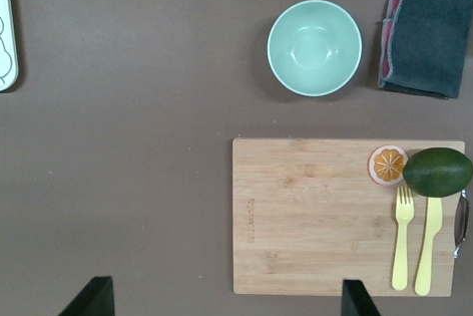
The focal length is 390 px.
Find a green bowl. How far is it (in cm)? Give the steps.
Pixel: (316, 37)
Edge pixels: (314, 0), (314, 95)
Apparent size = 95 - 0 = 95 px
Real size: about 12.1 cm
Distance from the camera = focal length * real size / apparent size = 390 * 12.1 / 95 = 49.7 cm
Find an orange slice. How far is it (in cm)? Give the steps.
Pixel: (387, 161)
Edge pixels: (381, 183), (391, 146)
Apparent size = sqrt((391 - 381)^2 + (183 - 146)^2) = 38 px
Real size: about 5.6 cm
Distance from the camera = focal length * real size / apparent size = 390 * 5.6 / 38 = 57.5 cm
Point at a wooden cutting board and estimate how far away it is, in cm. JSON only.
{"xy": [316, 226], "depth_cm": 57.1}
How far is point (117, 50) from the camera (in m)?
0.556
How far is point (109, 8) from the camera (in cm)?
54.7
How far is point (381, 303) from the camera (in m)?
0.600
